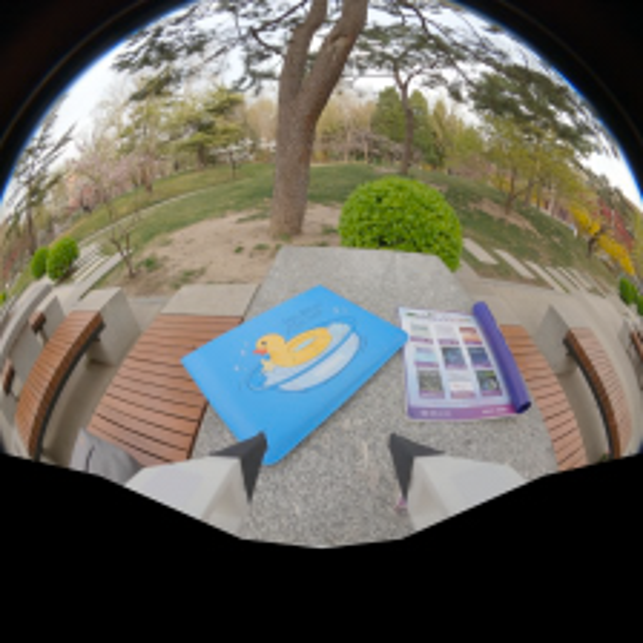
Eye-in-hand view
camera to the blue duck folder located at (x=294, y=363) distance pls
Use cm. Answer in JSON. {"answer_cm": 37.7}
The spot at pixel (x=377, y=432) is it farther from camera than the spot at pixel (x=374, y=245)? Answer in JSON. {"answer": false}
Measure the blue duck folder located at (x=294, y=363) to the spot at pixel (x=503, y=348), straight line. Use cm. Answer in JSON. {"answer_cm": 39.5}
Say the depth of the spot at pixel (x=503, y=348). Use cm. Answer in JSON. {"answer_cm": 39.1}
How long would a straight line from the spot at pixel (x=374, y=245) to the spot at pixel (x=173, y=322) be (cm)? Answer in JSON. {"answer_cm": 134.9}
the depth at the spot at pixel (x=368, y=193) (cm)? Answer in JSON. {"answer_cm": 163.2}
